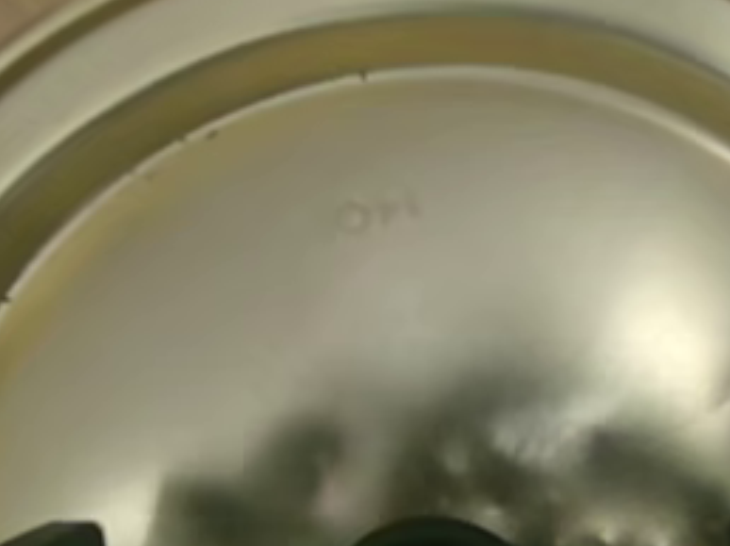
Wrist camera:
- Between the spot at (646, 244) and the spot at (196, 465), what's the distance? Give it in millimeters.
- The 3D distance between the spot at (646, 244) and the spot at (196, 465) comes to 61 mm.
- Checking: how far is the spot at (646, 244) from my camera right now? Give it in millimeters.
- Seen from the camera, the spot at (646, 244) lies at a depth of 131 mm.
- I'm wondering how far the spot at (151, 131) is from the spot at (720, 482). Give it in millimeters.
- distance from the spot at (720, 482) to the spot at (151, 131) is roughly 80 mm
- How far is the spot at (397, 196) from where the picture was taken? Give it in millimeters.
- Relative to the camera, the spot at (397, 196) sits at a depth of 136 mm.
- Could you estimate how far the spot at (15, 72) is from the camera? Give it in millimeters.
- The spot at (15, 72) appears at a camera distance of 136 mm.
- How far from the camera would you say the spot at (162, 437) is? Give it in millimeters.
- In camera coordinates, the spot at (162, 437) has a depth of 139 mm.
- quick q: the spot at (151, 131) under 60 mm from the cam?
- no
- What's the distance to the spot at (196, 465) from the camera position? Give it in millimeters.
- Relative to the camera, the spot at (196, 465) sits at a depth of 138 mm.
